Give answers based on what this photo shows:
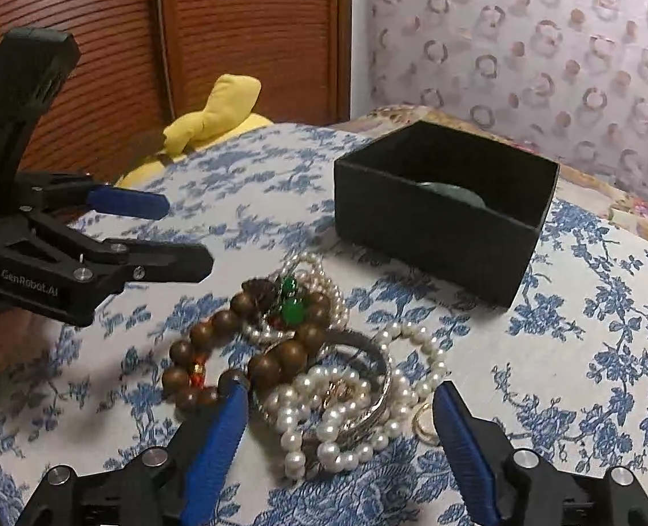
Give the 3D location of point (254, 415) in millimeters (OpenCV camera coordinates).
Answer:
(-31, 67, 144)

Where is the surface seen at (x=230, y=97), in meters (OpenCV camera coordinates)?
(-0.187, -0.333, 0.632)

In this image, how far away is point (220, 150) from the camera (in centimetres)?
40.8

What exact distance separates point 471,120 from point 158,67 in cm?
177.0

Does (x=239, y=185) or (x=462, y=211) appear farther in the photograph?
(x=239, y=185)

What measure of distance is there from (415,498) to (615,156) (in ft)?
7.063

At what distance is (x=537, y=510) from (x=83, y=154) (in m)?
0.943

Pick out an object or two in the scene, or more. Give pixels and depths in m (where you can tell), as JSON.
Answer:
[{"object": "pearl necklace", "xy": [342, 417]}, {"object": "yellow plush toy", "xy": [222, 108], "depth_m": 0.632}, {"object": "wooden bead bracelet", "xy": [238, 354]}, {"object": "silver bangle", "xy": [376, 372]}, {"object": "black box", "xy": [445, 234], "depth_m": 0.188}, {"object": "green bangle", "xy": [451, 193]}]

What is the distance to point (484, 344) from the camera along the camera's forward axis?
0.168m

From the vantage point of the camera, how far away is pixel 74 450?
12.4cm

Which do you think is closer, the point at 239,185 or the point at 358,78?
the point at 239,185

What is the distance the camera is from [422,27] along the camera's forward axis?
1733 mm

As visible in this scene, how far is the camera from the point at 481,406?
141mm

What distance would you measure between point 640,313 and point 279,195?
12.00 inches

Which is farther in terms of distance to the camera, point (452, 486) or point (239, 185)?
point (239, 185)

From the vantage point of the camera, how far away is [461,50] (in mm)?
1681

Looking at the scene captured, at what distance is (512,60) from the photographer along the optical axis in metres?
1.531

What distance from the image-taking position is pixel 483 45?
5.197 feet
